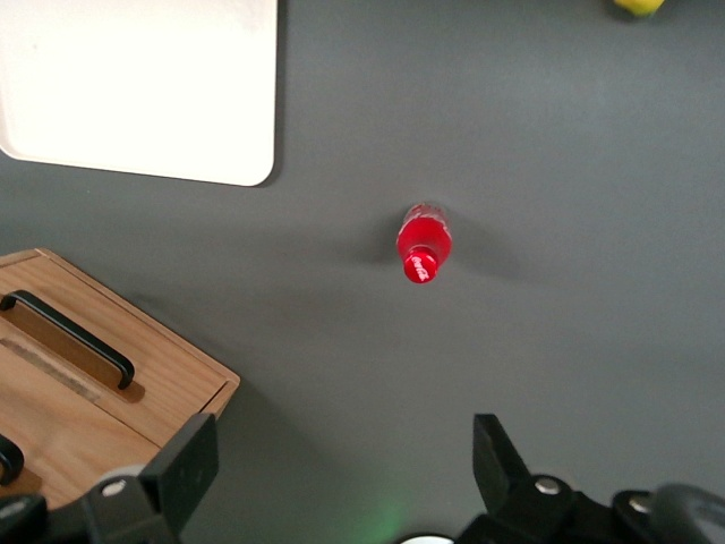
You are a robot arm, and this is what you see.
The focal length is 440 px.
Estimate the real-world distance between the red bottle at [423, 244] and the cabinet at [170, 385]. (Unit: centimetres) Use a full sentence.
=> The direct distance between the red bottle at [423, 244] and the cabinet at [170, 385] works out to 38.0 centimetres.
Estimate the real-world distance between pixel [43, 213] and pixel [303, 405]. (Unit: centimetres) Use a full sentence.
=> The direct distance between pixel [43, 213] and pixel [303, 405] works out to 45.3 centimetres.
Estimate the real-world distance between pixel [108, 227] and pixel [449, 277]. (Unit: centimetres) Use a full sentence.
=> The direct distance between pixel [108, 227] and pixel [449, 277] works out to 46.5 centimetres.
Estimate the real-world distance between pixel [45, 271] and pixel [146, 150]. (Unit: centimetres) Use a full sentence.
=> The direct distance between pixel [45, 271] and pixel [146, 150] works out to 22.0 centimetres.
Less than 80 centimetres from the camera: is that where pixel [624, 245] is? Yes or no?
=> yes
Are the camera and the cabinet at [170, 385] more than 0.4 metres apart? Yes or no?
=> yes
